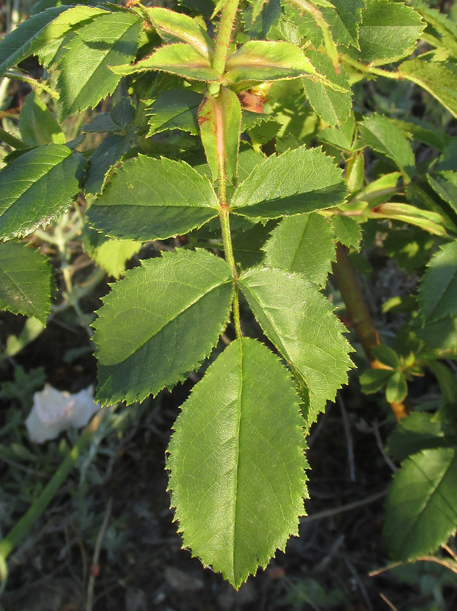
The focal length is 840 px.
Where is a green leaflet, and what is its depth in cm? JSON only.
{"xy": [238, 462], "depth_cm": 12.7}
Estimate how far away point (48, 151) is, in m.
0.150
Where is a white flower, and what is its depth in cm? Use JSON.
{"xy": [59, 412], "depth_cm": 28.8}
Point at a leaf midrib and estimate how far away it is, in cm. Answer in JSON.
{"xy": [169, 322], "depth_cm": 13.3}
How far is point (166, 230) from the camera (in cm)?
13.5
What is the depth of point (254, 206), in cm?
14.3
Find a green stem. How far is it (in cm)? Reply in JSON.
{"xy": [231, 264], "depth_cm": 13.9}
